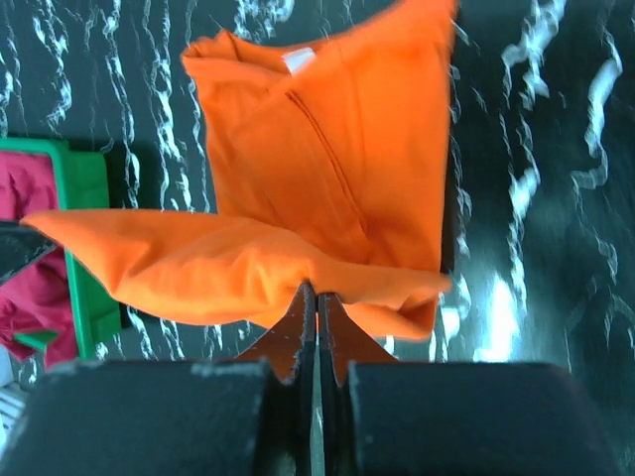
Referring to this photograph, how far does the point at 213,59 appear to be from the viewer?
32.4cm

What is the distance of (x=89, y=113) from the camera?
0.42m

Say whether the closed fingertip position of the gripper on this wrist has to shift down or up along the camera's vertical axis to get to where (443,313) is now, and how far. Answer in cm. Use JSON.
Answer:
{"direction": "down", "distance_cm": 3.7}

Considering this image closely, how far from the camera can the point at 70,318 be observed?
1.452 ft

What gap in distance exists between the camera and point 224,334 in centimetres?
41.2

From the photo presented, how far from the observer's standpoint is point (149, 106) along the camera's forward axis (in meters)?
0.39

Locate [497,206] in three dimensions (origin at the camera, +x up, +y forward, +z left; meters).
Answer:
(0.025, 0.272, -0.124)

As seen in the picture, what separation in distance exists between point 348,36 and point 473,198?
146 mm

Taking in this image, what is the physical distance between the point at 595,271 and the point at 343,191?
0.596 ft

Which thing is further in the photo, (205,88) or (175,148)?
(175,148)

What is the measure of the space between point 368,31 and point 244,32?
0.12 metres

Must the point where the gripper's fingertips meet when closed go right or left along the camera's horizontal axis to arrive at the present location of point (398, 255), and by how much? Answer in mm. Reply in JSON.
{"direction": "right", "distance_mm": 60}

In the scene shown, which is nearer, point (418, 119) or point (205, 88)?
point (418, 119)

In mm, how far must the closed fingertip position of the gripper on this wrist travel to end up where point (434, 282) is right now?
143

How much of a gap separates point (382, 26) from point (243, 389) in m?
0.28

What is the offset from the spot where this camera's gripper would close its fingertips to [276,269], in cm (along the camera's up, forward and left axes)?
(0.9, 0.3, 1.6)

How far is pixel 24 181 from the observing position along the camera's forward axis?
0.42 m

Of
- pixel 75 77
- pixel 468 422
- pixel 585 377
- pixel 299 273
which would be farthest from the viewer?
pixel 75 77

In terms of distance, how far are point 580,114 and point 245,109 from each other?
244 mm

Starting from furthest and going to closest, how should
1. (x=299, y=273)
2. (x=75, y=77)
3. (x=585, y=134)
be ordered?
(x=75, y=77) → (x=585, y=134) → (x=299, y=273)

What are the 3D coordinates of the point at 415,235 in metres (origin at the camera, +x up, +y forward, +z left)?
(0.005, 0.286, -0.069)

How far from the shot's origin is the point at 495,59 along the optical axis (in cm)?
25.2

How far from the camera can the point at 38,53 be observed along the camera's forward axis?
43.8 centimetres

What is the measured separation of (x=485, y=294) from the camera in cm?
28.8

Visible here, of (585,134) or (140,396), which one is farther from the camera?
(585,134)

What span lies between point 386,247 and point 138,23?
1.045ft

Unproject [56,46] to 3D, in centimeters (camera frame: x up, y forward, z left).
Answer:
(21.6, 42.3, 29.2)
